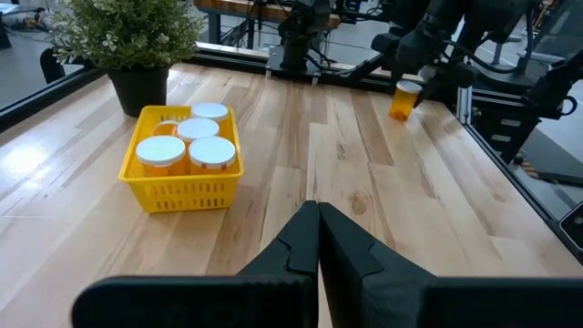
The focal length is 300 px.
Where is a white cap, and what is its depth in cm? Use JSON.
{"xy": [160, 149], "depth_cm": 28.6}
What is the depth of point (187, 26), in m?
0.397
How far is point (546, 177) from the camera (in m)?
2.235
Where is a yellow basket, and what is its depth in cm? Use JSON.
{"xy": [167, 194], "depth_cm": 29.0}
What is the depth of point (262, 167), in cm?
40.0
